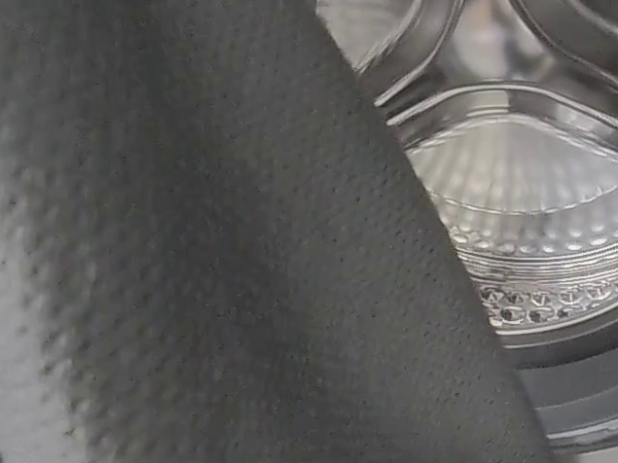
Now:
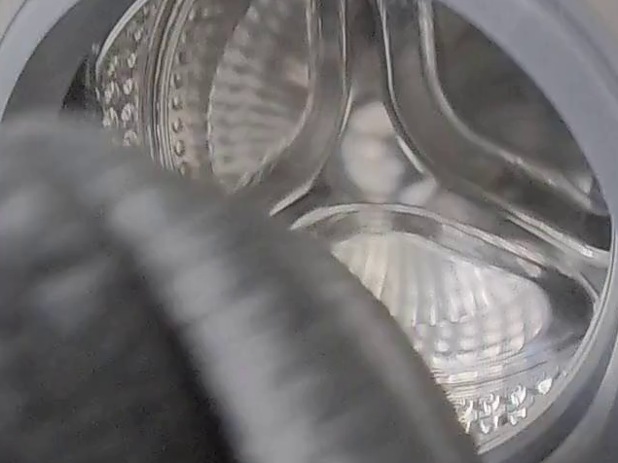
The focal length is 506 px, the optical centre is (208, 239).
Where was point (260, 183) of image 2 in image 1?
[374, 68]
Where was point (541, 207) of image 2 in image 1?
out of view
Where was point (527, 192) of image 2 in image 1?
out of view
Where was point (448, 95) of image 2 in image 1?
out of view
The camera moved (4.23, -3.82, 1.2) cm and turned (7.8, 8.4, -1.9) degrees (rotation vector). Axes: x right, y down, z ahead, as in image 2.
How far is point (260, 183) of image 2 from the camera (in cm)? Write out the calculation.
Match in image 1: (374, 68)
Lens distortion: too large to triangulate
Estimated depth ≈ 50.7 cm
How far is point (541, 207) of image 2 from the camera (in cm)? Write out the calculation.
Match in image 1: out of view, so can't triangulate
Estimated depth ≈ 37.7 cm
